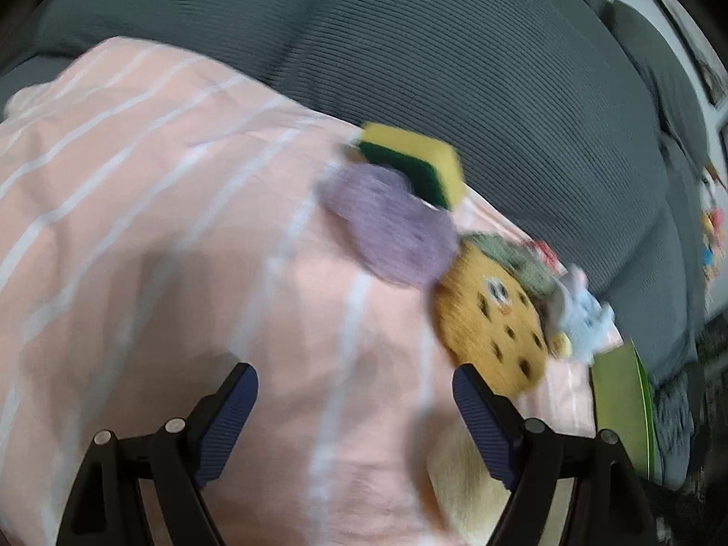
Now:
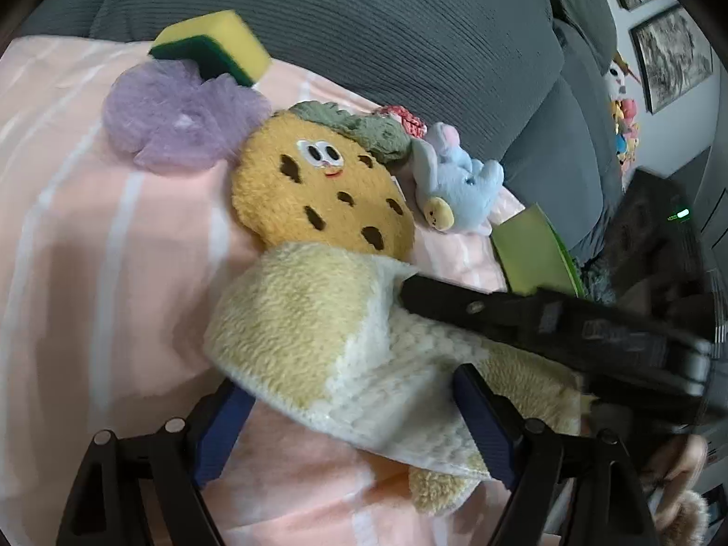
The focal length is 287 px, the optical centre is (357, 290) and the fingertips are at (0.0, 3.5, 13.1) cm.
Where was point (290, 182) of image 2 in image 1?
[484, 318]
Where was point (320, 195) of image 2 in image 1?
[499, 330]
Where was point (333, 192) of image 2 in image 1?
[505, 328]
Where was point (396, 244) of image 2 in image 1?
[536, 374]
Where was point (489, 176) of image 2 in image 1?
[603, 319]
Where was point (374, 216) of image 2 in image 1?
[526, 350]
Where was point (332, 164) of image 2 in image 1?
[505, 303]
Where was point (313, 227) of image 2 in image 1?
[497, 359]
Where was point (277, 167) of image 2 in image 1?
[477, 304]
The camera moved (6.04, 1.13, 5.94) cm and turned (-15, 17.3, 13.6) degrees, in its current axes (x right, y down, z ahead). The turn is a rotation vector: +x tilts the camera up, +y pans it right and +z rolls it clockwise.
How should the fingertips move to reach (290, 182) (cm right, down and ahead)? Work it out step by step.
Same point in image 1: (484, 318)
Lens distortion: too large to triangulate
Depth ≈ 13.4 cm
Right of the camera ≈ -3.4 cm
Down from the camera ≈ -5.4 cm
Offset = (right, down, depth) − fingertips = (-3.4, -5.4, 13.4) − (0.0, 3.5, 13.1) = (-3.4, -8.9, 0.3) cm
Between the fingers? no
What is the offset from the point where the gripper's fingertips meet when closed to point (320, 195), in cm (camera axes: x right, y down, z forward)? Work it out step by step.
Same point in image 1: (499, 330)
Lens distortion: too large to triangulate
Depth ≈ 14.9 cm
Right of the camera ≈ -2.0 cm
Down from the camera ≈ -5.2 cm
Offset = (right, down, depth) − fingertips = (-2.0, -5.2, 14.9) − (0.0, 3.5, 13.1) = (-2.0, -8.7, 1.8) cm
Between the fingers? no
